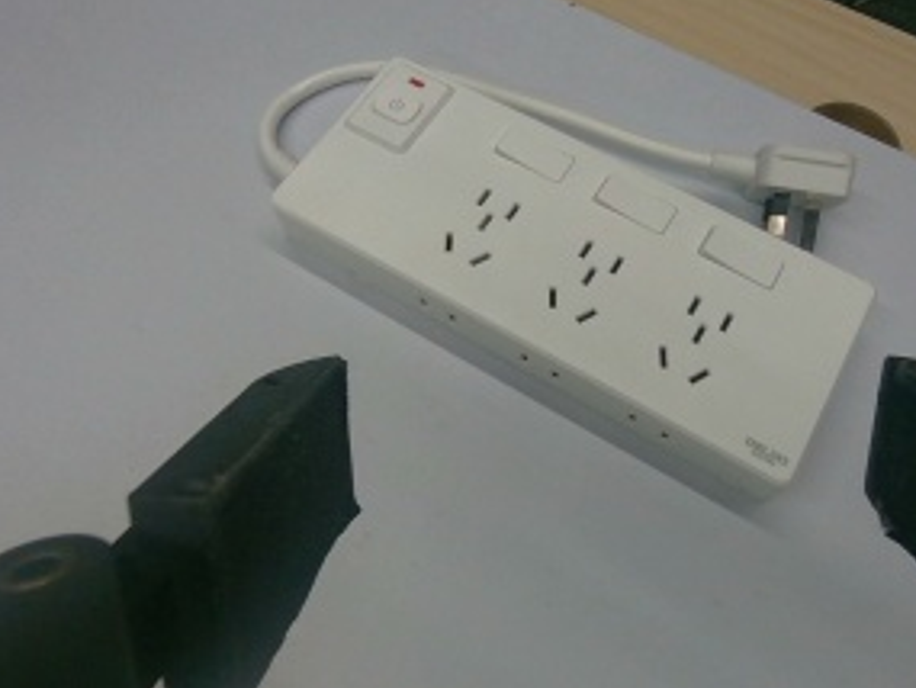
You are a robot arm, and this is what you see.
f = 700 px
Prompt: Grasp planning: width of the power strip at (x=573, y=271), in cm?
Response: ~8.8 cm

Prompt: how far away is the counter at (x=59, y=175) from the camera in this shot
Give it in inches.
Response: ~11.5 in

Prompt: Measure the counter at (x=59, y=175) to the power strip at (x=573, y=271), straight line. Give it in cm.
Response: ~22.4 cm

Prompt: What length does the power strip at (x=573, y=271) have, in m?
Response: ~0.210 m

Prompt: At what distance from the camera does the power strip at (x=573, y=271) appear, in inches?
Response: ~9.9 in

